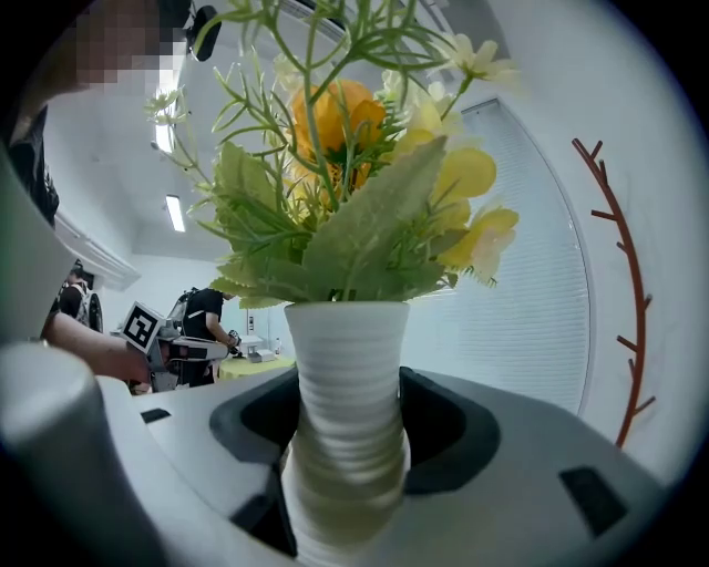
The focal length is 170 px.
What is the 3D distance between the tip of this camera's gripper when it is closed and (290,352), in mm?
1782

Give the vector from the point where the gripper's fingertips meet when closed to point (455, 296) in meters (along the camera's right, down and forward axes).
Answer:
(0.449, 0.010, 0.568)

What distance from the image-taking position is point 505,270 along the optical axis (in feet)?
1.74

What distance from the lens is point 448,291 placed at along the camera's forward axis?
0.70m

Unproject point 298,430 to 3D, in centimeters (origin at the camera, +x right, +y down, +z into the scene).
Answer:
(-3.4, 8.8, 7.7)

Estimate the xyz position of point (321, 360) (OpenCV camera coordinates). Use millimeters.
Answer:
(-15, 36, 72)

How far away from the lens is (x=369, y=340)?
2.81 inches

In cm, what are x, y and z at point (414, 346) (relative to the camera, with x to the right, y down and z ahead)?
(30.2, 32.9, 80.0)

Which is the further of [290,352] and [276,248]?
[290,352]

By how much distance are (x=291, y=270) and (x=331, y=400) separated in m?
0.07

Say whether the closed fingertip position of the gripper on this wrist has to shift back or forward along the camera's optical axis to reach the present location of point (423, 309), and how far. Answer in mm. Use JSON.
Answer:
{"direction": "forward", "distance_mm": 675}

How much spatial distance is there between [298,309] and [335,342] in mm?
22

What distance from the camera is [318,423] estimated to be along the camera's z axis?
0.234ft

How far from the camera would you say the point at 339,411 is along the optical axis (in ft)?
0.23

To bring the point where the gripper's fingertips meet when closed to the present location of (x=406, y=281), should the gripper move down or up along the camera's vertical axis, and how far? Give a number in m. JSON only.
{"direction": "up", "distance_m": 0.053}

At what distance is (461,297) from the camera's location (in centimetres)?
65.7

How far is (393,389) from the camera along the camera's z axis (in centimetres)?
8.0

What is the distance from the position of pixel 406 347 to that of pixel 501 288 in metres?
0.54

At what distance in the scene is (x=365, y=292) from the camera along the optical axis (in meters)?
0.08

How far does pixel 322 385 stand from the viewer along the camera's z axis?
72 millimetres

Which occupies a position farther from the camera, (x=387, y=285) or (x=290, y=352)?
(x=290, y=352)

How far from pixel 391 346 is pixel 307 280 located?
52mm

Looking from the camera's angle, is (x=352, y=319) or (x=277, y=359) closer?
(x=352, y=319)

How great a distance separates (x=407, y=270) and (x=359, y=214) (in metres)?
0.04
